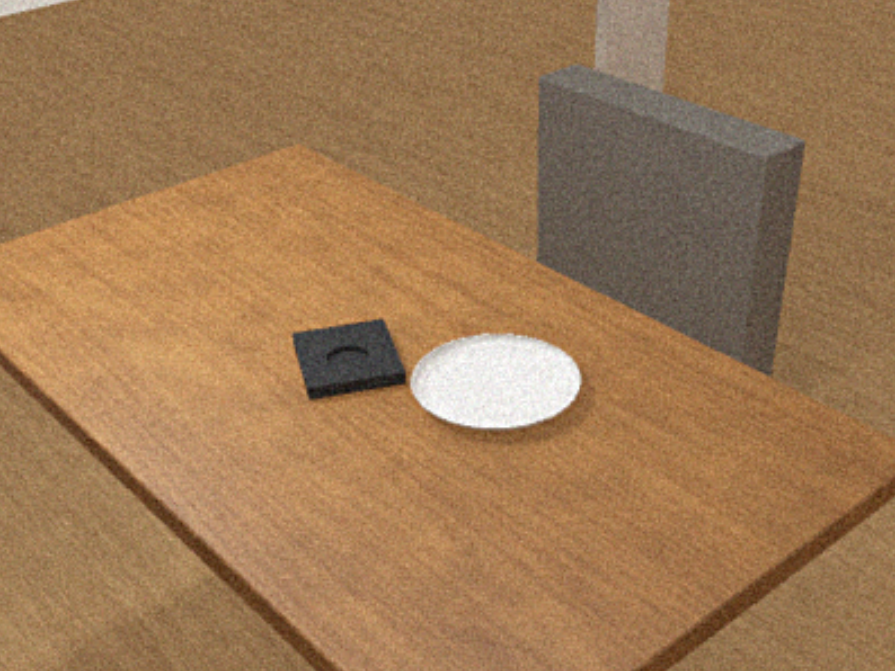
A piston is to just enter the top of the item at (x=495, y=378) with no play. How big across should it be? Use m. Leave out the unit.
0.167

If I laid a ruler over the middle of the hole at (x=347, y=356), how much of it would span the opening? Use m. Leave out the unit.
0.044

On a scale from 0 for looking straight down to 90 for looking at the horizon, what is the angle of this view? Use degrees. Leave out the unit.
58

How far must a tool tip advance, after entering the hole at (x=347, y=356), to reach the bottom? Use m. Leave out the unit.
0.007

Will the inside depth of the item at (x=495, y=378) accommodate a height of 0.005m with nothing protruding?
yes

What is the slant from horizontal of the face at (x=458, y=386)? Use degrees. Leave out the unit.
0

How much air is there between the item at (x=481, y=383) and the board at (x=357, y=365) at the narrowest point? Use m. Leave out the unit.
0.008

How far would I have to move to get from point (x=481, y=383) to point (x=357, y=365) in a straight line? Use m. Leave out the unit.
0.131

